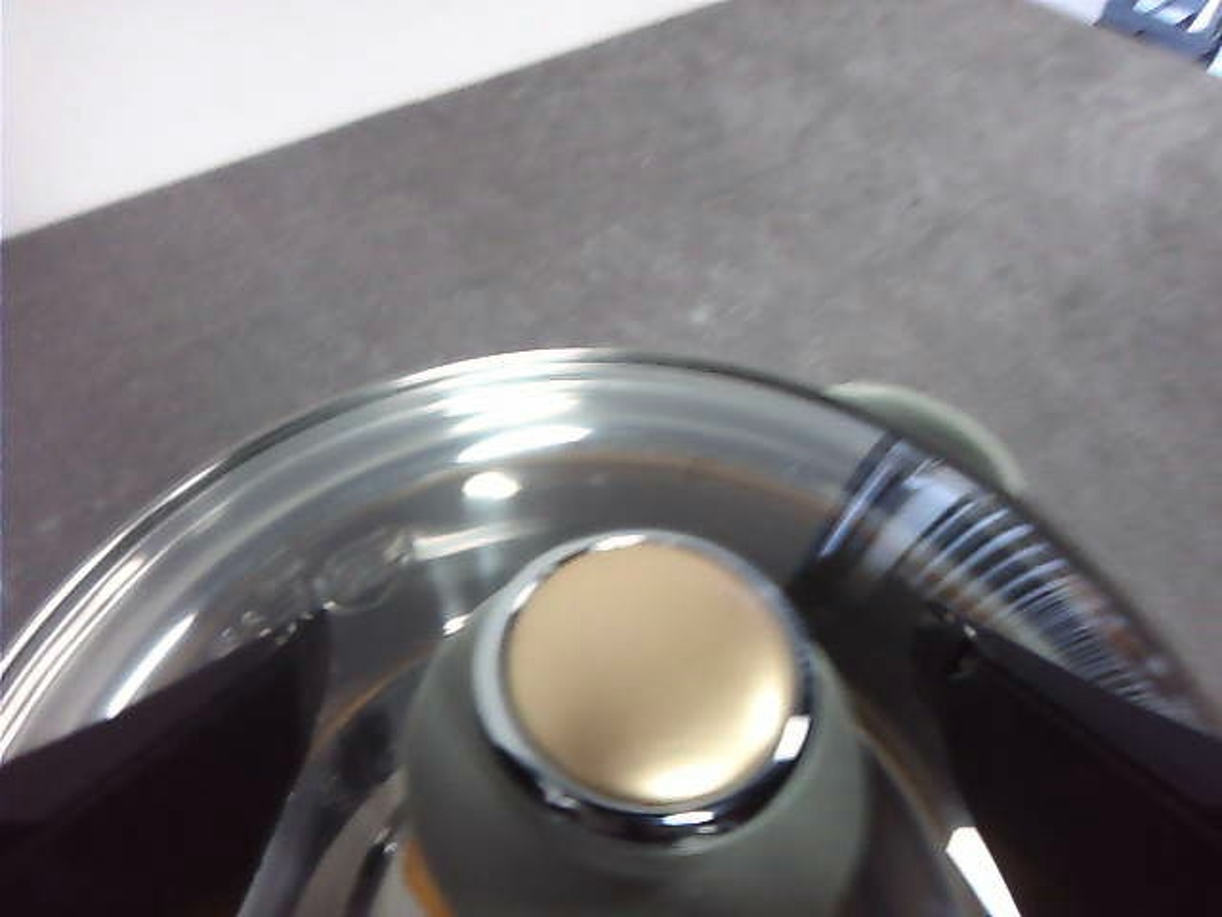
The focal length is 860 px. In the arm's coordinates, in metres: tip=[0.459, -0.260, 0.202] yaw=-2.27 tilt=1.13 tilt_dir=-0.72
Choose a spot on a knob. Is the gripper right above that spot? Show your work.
Knob: pixel (646, 673)
Spot straight below the gripper: (624, 634)
Offset right in the picture ≈ 0.002 m
Offset up in the picture ≈ -0.012 m
Picture right, in the arm's axes = (cos(yaw), sin(yaw)) = (cos(-2.27), sin(-2.27)) = (-0.644, -0.765)
Picture up, in the arm's axes = (-sin(yaw), cos(yaw)) = (0.765, -0.644)
Move = offset right × picture right + offset up × picture up = 0.002 × (-0.644, -0.765) + (-0.012) × (0.765, -0.644) = (-0.010, 0.006) m
New position = tip + move = (0.459, -0.260) + (-0.010, 0.006) = (0.449, -0.254) m
Length of the move = √((-0.010)² + 0.006²) = 0.012 m
Lined up (within 0.02 m)? 0.012 < 0.02, so yes
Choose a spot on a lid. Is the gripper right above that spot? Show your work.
Lid: pixel (478, 449)
Spot straight below the gripper: (624, 634)
Offset right in the picture ≈ -0.037 m
Offset up in the picture ≈ 0.084 m
Picture right, in the arm's axes = (cos(yaw), sin(yaw)) = (cos(-2.27), sin(-2.27)) = (-0.644, -0.765)
Picture up, in the arm's axes = (-sin(yaw), cos(yaw)) = (0.765, -0.644)
Move = offset right × picture right + offset up × picture up = -0.037 × (-0.644, -0.765) + 0.084 × (0.765, -0.644) = (0.088, -0.026) m
New position = tip + move = (0.459, -0.260) + (0.088, -0.026) = (0.547, -0.286) m
Length of the move = √(0.088² + (-0.026)²) = 0.092 m
Lined up (within 0.02 m)? 0.092 ≥ 0.02, so no
